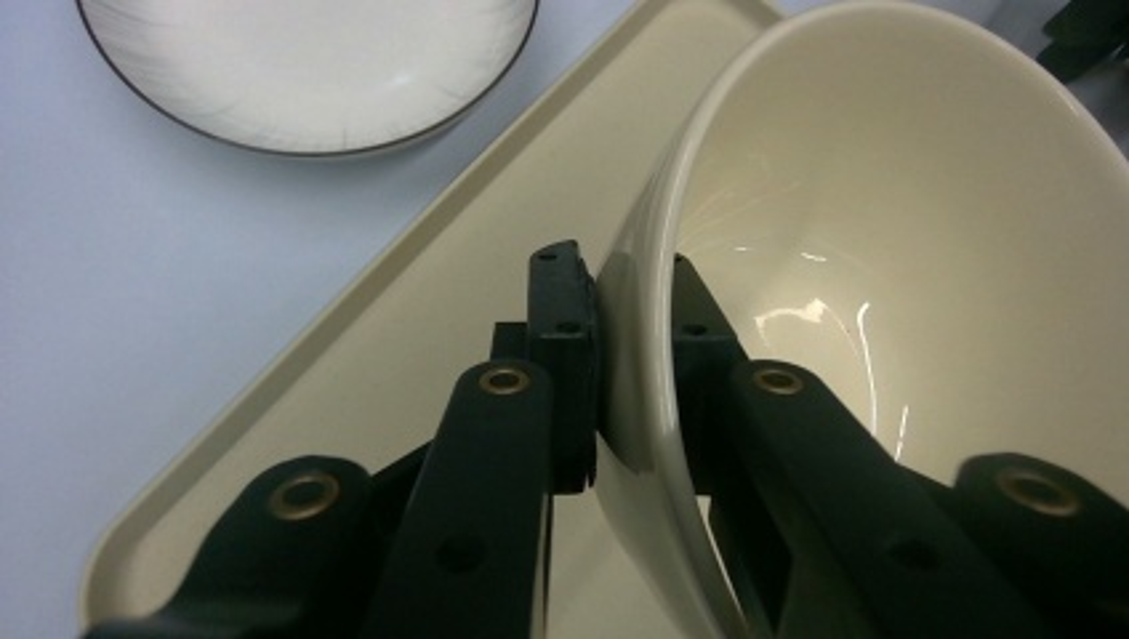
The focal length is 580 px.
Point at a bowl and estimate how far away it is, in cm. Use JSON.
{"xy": [291, 75], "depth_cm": 24.9}
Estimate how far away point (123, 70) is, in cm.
21.2
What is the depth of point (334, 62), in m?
0.26
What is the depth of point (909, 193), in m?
0.12
